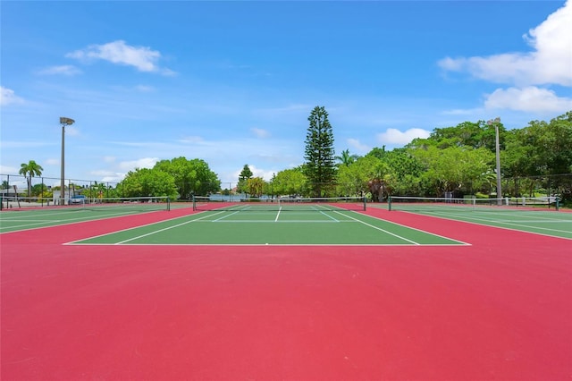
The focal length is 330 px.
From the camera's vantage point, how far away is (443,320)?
388 cm

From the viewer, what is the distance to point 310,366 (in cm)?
294

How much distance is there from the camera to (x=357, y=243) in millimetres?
9203

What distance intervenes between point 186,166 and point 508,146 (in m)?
59.3

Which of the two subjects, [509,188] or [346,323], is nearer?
[346,323]

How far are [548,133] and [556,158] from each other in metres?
3.11

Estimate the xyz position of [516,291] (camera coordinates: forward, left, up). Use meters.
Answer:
(4.93, -3.44, -1.50)

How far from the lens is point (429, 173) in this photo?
46.0 m

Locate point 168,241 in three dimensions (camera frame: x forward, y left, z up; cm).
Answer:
(981, 350, -150)

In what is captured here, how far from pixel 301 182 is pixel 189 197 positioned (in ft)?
79.6

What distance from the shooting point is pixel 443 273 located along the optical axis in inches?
234

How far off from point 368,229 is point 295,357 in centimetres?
1026

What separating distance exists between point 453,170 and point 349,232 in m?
37.0

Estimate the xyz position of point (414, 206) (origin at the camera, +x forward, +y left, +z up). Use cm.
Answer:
(3497, -1361, -166)

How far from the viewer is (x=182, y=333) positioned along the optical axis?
3.55m

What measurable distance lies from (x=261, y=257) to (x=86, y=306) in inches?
145

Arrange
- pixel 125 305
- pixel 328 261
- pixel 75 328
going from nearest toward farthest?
pixel 75 328, pixel 125 305, pixel 328 261

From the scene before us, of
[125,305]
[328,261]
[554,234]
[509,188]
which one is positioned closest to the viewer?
[125,305]

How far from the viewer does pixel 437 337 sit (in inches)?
136

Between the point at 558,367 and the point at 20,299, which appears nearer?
the point at 558,367

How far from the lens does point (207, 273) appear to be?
598cm

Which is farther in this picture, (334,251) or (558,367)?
(334,251)

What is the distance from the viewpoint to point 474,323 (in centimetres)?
381
